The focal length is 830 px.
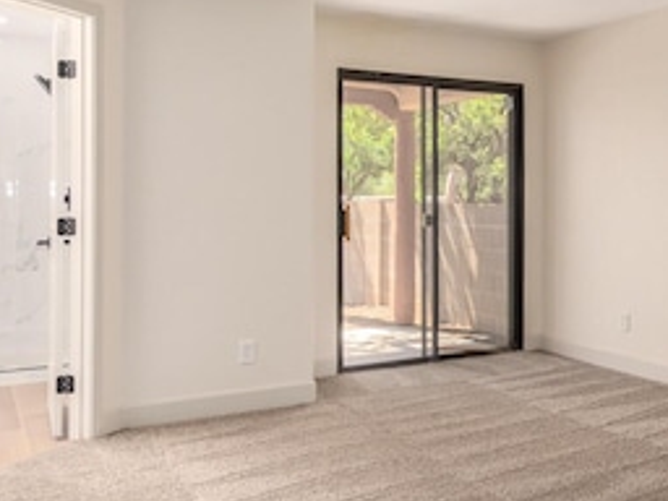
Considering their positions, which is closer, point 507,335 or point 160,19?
point 160,19

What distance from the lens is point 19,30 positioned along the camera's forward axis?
21.6 feet

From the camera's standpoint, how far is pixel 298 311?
5209mm

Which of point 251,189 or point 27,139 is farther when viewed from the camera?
point 27,139

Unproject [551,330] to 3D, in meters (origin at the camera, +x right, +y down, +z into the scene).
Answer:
(1.74, 0.64, 6.53)

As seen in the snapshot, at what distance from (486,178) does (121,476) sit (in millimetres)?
3484

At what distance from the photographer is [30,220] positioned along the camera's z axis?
6857 mm

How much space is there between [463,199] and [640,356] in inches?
70.7

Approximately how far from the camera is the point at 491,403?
503 cm

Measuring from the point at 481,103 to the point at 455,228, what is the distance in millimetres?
1011

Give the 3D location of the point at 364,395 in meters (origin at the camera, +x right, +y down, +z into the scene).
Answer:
(0.22, 0.89, 5.40)

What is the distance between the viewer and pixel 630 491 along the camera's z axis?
347 cm

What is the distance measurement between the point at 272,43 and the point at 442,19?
1411 mm

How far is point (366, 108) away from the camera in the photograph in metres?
6.13

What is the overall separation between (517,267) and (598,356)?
101cm

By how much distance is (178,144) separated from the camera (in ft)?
15.9

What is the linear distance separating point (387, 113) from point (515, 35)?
1.20 m

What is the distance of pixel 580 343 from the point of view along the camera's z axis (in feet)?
20.2

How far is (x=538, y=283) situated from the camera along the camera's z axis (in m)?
6.61

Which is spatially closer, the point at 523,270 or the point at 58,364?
the point at 58,364

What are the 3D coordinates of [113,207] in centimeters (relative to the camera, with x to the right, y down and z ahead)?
(-110, -25, 469)
